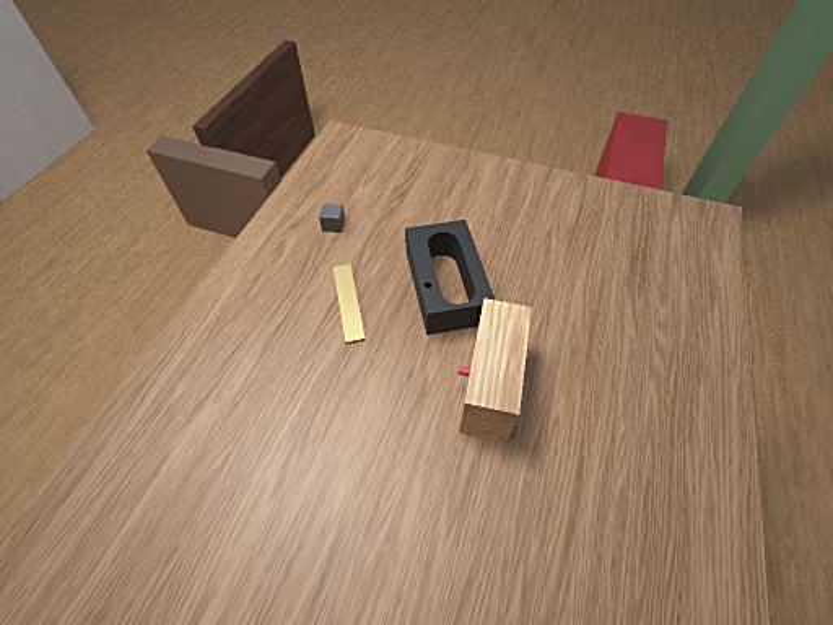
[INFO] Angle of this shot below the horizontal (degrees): 55 degrees
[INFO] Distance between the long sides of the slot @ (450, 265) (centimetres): 4.5 centimeters
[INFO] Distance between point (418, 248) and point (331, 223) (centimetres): 16.1 centimeters
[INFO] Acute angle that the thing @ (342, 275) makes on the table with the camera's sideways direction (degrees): 77 degrees
